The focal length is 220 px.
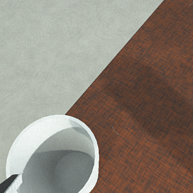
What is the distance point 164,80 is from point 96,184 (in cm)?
15.8

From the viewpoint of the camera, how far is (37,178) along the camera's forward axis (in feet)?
0.692

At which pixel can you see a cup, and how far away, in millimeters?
(55,156), 242 millimeters

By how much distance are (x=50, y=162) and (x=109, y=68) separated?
14.9cm

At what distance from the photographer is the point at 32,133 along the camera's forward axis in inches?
7.75

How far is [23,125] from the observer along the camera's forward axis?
0.963 meters

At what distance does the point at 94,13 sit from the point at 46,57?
1.253 feet

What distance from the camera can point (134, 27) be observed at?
114.4cm

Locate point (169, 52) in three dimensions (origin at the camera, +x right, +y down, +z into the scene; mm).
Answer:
(107, -64, 308)

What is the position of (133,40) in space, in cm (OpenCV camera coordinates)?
(5.7, -8.6, 32.8)

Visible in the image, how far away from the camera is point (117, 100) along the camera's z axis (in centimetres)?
28.4

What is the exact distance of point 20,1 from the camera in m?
1.360

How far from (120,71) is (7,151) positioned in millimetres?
774

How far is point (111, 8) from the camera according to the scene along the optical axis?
123.5cm

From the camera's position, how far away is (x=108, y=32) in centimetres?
115.0
